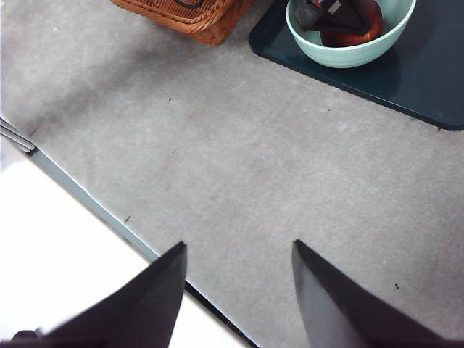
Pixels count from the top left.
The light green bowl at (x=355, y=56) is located 25.3 cm from the end effector's fingertips.
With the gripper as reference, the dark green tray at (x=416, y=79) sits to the right.
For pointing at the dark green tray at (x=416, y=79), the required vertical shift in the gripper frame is up.
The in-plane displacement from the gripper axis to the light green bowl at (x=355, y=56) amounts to 10.9 cm right and 6.3 cm up.
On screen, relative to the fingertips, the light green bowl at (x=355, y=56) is higher.
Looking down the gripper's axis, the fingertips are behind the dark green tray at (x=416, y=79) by 23.4 cm.
